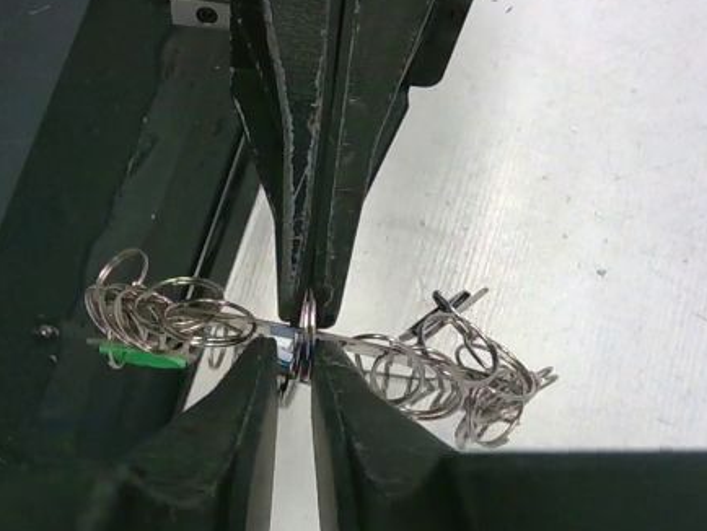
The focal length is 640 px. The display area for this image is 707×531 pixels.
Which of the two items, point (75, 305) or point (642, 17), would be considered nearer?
point (75, 305)

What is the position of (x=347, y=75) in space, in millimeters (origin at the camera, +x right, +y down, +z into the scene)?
(-1, -38, 129)

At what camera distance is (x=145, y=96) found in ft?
1.409

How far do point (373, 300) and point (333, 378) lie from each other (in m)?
0.291

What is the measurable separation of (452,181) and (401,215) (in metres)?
0.040

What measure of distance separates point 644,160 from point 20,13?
438 mm

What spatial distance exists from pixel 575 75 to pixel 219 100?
0.780ft

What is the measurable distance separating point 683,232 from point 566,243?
73 mm

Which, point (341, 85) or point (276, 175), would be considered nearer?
point (341, 85)

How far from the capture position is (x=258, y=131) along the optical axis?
16.8 cm

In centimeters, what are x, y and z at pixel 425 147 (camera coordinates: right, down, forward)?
(4.7, -7.7, 42.5)

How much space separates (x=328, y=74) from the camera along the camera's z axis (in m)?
0.129

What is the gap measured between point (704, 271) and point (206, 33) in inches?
14.15

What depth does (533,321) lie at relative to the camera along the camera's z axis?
0.405 metres

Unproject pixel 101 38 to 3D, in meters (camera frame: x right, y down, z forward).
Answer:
(-0.176, -0.159, 0.437)

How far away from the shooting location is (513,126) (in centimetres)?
42.8

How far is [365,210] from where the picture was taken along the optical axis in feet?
1.366

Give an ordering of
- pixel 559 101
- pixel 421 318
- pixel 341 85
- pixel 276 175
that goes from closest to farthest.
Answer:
pixel 341 85 → pixel 276 175 → pixel 421 318 → pixel 559 101

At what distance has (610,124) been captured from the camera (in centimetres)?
42.8

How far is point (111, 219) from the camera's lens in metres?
0.414

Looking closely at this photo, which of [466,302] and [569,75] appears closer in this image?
[466,302]

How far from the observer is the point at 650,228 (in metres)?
0.416

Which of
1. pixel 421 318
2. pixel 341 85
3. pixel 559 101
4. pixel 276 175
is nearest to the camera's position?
pixel 341 85
